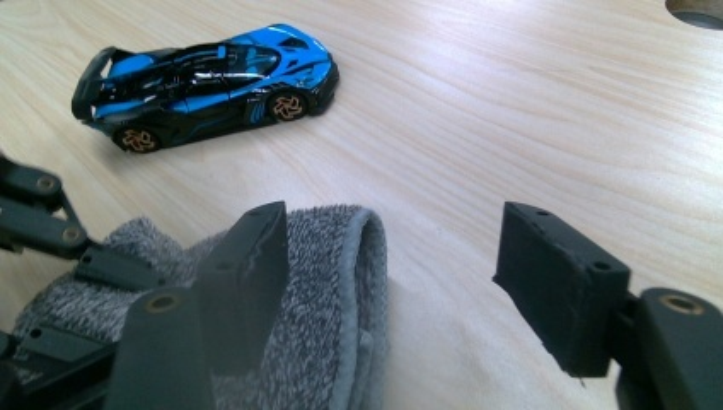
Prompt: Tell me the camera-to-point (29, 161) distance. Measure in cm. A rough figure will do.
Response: approx. 24 cm

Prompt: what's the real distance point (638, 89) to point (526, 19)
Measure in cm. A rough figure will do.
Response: approx. 9 cm

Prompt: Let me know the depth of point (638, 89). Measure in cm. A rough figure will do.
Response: approx. 20 cm

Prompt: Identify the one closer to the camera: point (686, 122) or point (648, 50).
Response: point (686, 122)

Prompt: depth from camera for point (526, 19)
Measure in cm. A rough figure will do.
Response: approx. 25 cm

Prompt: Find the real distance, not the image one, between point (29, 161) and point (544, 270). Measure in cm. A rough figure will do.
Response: approx. 30 cm

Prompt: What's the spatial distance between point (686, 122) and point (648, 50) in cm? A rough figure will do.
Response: approx. 6 cm

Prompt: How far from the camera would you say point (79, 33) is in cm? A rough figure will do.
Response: approx. 32 cm

